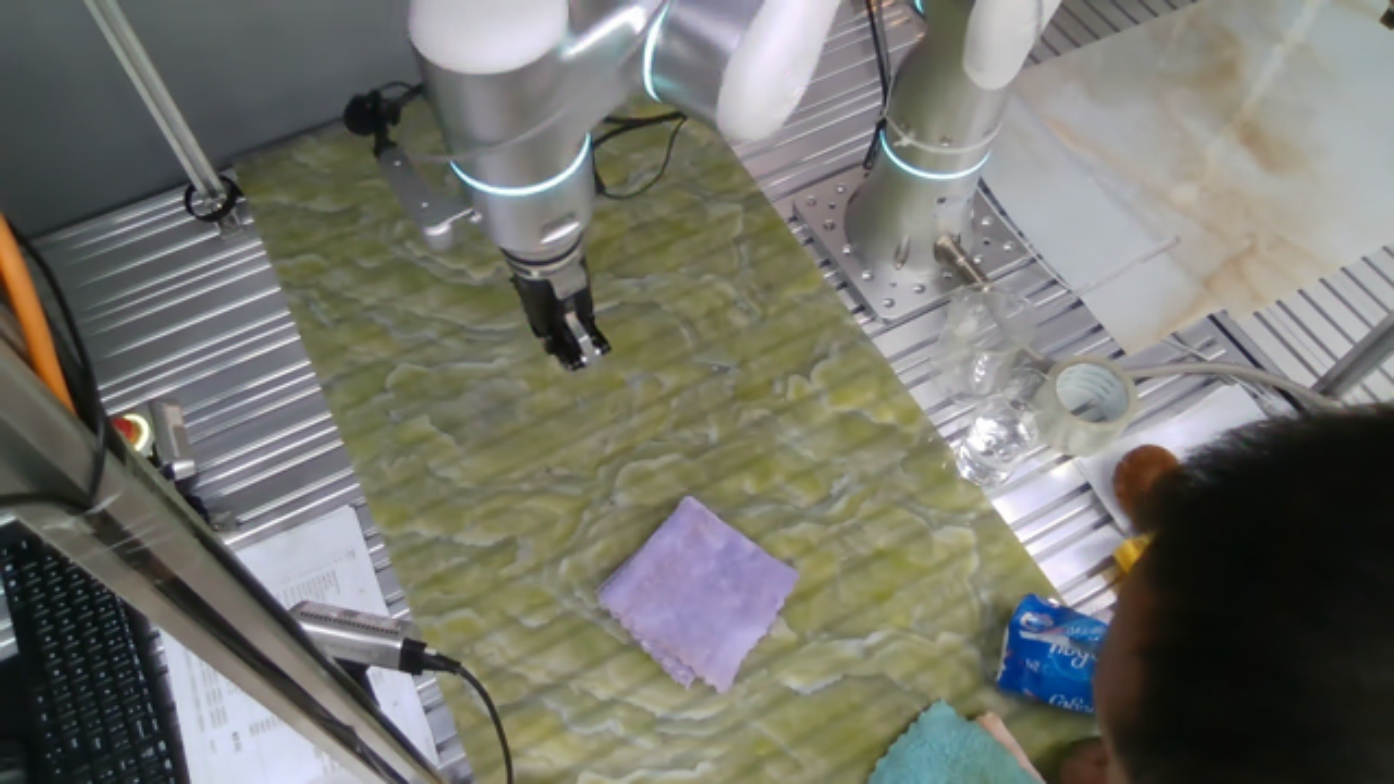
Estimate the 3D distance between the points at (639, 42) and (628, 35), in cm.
1.0
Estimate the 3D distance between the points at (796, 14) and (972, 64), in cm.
41.1
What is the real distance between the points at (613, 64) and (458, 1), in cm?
11.7
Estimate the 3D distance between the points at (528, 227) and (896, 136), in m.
0.53
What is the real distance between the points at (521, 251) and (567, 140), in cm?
11.1
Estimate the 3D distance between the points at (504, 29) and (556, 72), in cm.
5.5
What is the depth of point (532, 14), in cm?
57.2
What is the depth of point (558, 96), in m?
0.63
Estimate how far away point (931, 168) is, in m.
1.11
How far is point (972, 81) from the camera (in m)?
0.99
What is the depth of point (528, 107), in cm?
62.4
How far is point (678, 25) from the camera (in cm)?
63.8
